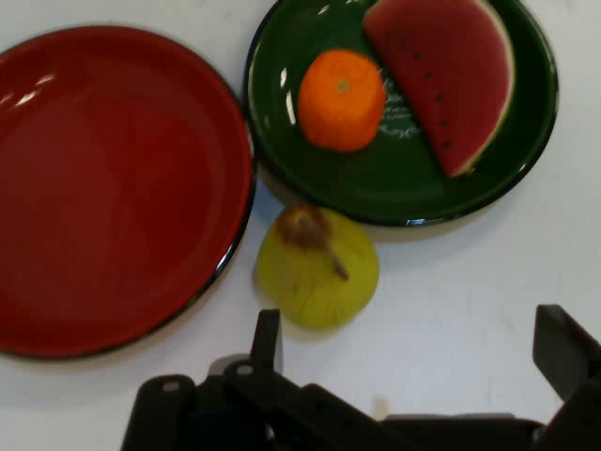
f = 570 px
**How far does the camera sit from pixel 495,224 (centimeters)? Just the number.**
40.1

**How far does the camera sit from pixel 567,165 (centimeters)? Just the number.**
41.4

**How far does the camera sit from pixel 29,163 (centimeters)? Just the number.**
42.2

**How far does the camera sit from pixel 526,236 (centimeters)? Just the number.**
39.7

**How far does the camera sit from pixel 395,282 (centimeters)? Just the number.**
39.0

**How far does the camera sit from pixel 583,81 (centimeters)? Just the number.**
43.6

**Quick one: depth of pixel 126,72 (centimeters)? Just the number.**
43.3

